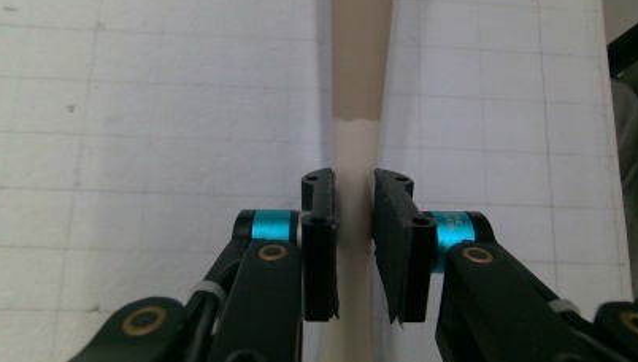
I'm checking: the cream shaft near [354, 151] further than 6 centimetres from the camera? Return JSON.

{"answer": true}

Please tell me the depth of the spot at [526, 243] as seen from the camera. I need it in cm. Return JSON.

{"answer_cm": 12.1}

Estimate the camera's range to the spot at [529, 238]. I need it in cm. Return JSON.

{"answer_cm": 12.1}

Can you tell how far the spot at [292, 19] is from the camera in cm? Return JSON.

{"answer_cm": 12.9}

